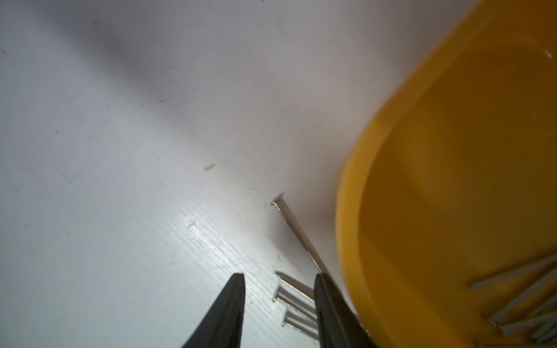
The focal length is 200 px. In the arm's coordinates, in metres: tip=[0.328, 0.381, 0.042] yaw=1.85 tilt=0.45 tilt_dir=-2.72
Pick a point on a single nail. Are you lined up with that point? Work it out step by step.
Single nail: at (296, 229)
Going straight down, the gripper lands at: (283, 258)
Offset right in the image ≈ 0.008 m
Offset up in the image ≈ 0.017 m
Image right, in the arm's axes = (cos(yaw), sin(yaw)) = (cos(1.85), sin(1.85)) = (-0.276, 0.961)
Image up, in the arm's axes = (-sin(yaw), cos(yaw)) = (-0.961, -0.276)
Move = offset right × image right + offset up × image up = 0.008 × (-0.276, 0.961) + 0.017 × (-0.961, -0.276) = (-0.019, 0.003) m
Target = tip + move = (0.328, 0.381) + (-0.019, 0.003) = (0.309, 0.384) m
Length of the move = √((-0.019)² + 0.003²) = 0.019 m
Lined up (within 0.02 m)? 0.019 < 0.02, so yes
